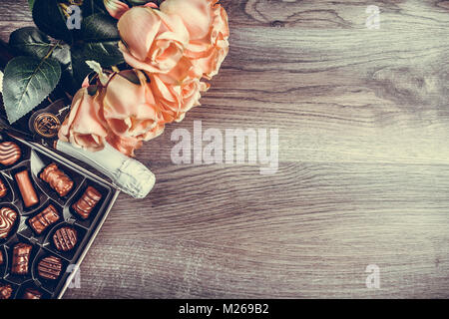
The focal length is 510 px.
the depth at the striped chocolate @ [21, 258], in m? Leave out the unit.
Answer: 0.556
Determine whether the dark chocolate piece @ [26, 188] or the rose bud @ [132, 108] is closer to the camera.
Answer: rose bud
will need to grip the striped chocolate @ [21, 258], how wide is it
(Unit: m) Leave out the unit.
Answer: 0.018
